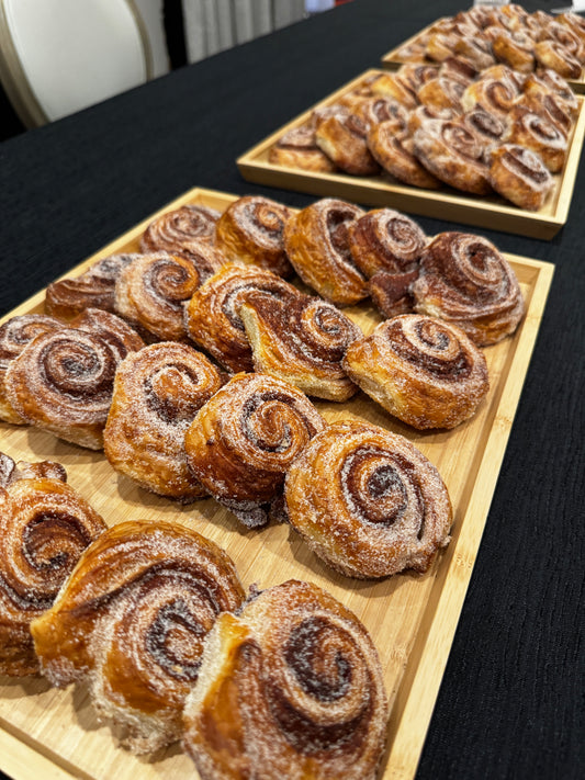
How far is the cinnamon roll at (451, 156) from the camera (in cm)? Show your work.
Edges: (420, 123), (491, 190)
Real size ~ 10.2 cm
Apparent size = sqrt((491 - 420)**2 + (190 - 123)**2) = 98 px
Focal length ~ 570 px
Distance = focal length * real size / apparent size = 570 * 10.2 / 98 = 59.3 cm
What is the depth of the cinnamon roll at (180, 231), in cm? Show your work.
Edges: (143, 233), (217, 221)
Real size ~ 6.6 cm
Apparent size = sqrt((217 - 143)**2 + (233 - 221)**2) = 75 px
Distance = focal length * real size / apparent size = 570 * 6.6 / 75 = 50.2 cm
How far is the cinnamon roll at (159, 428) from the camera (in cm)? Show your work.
Edges: (174, 341), (150, 491)
Real size ~ 9.1 cm
Apparent size = sqrt((174 - 150)**2 + (491 - 341)**2) = 152 px
Distance = focal length * real size / apparent size = 570 * 9.1 / 152 = 34.1 cm
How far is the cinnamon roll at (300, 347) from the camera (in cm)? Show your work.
Edges: (245, 333), (362, 333)
Real size ~ 7.9 cm
Apparent size = 362 - 245 = 117 px
Distance = focal length * real size / apparent size = 570 * 7.9 / 117 = 38.5 cm
